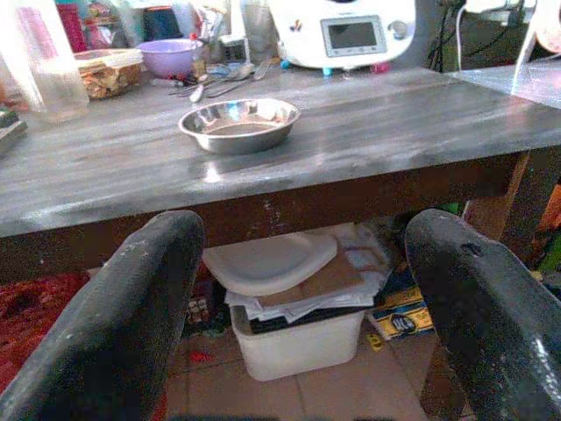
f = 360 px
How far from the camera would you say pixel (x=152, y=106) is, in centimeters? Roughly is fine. Pixel (x=152, y=106) sits about 57 cm away.
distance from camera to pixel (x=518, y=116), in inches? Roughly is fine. Its depth is about 17 in.
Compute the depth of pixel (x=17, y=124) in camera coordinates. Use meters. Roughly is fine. Estimated at 0.48 m.
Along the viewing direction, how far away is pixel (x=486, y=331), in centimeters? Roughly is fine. Roughly 6 cm from the viewpoint.
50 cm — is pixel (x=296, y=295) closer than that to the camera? No
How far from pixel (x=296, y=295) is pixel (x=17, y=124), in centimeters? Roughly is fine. About 59 cm, straight-line.
